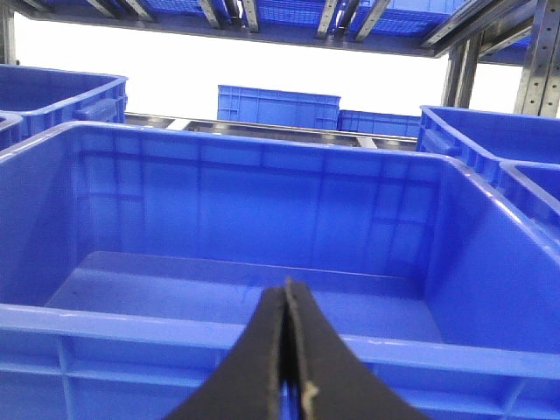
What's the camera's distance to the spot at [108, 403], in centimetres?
21.0 cm.
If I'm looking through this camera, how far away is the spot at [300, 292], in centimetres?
11.0 cm.
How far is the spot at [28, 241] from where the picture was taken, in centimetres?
39.0 cm.
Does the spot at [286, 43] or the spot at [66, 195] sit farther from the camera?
The spot at [286, 43].
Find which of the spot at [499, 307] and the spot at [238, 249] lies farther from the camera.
The spot at [238, 249].
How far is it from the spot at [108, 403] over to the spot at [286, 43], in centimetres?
203.7 cm.
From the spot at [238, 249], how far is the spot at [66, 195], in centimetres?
19.7 cm.
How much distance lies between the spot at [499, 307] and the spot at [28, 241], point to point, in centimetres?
40.3 cm.
